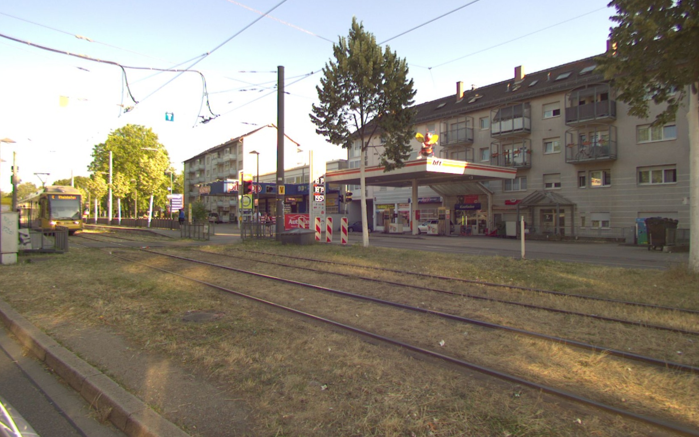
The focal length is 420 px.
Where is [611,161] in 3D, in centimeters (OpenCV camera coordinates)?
(1958, -419, 3189)

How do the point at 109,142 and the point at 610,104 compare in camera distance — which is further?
the point at 109,142

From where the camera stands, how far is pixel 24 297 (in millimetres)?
7013

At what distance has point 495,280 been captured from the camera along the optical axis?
9.25 meters

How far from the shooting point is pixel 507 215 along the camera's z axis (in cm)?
3859

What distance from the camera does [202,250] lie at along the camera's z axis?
17.6 m

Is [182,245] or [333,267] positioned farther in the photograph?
[182,245]

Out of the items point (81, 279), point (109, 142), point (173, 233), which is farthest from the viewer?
point (109, 142)

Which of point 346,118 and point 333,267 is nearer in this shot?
point 333,267

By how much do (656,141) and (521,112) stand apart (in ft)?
33.0

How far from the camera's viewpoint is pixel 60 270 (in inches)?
409

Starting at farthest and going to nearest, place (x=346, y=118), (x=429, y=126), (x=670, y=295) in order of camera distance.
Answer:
(x=429, y=126) → (x=346, y=118) → (x=670, y=295)

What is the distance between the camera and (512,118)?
121ft

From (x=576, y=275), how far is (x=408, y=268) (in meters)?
3.90

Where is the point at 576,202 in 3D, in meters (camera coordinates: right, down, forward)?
(17.97, -1.27, 33.86)

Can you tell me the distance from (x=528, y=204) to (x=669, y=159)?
9970 millimetres

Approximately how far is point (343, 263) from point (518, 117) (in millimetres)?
29383

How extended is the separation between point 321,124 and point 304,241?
4964 mm

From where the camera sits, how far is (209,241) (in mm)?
22768

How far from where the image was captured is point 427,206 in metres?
46.3

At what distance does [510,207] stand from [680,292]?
31837 millimetres

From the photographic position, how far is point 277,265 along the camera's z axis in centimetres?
1209

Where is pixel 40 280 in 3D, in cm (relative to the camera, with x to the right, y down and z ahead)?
(-630, 123, 861)
